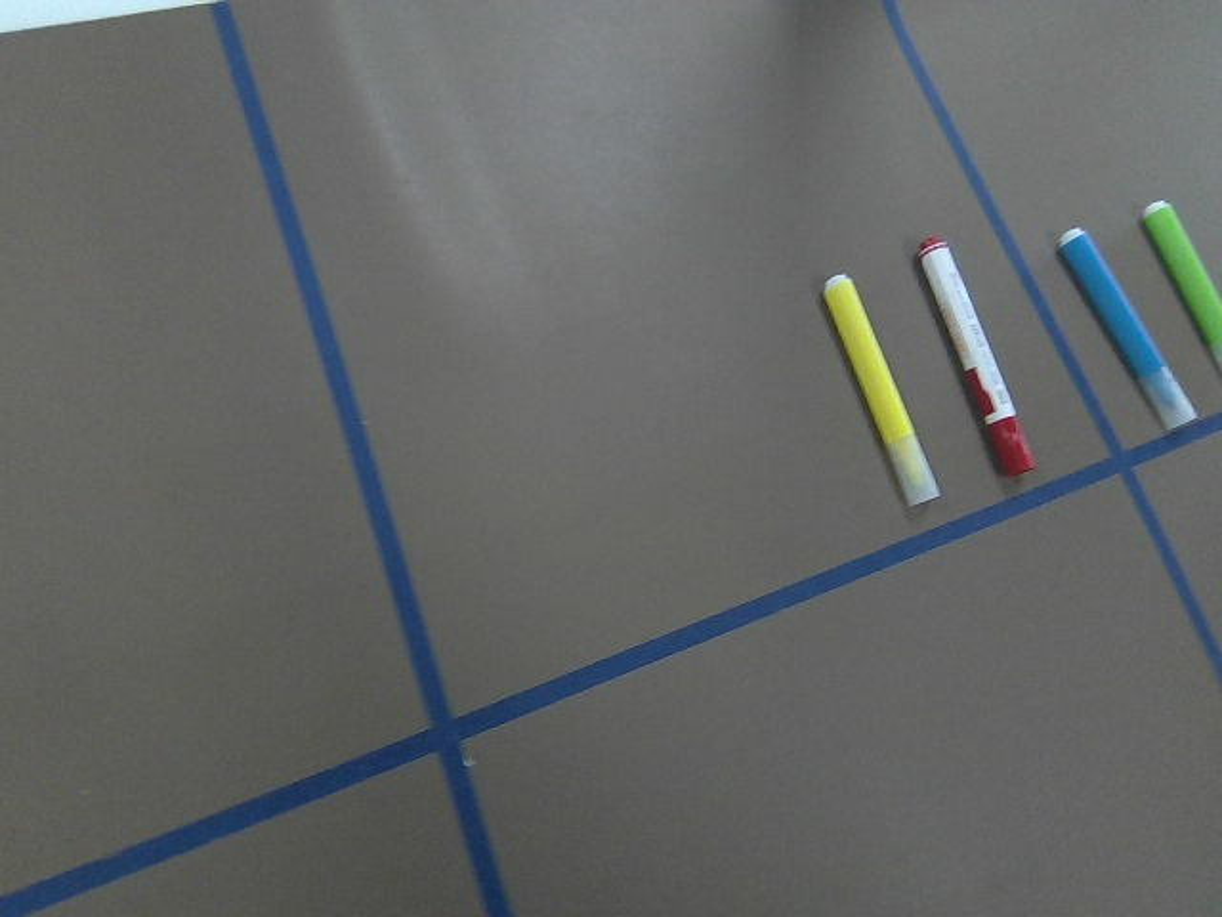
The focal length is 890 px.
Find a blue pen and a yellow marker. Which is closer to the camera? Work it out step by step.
Blue pen: at (1079, 249), depth ≈ 55.7 cm
Yellow marker: at (905, 453), depth ≈ 49.0 cm
Compare the depths: 49.0 < 55.7
Answer: yellow marker
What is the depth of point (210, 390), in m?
0.395
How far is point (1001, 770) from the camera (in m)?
0.457
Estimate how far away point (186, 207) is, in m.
0.414
